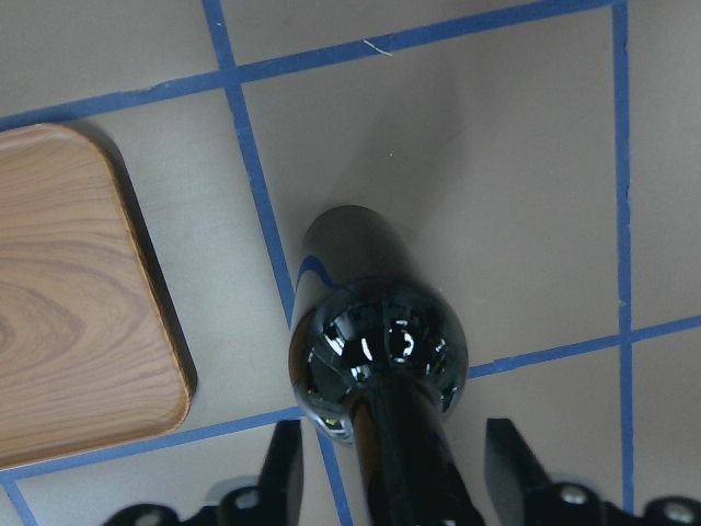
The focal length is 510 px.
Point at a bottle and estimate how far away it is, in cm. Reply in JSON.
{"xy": [378, 350], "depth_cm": 17.9}
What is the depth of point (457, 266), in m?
0.360
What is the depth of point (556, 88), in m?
0.325
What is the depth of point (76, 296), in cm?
34.1
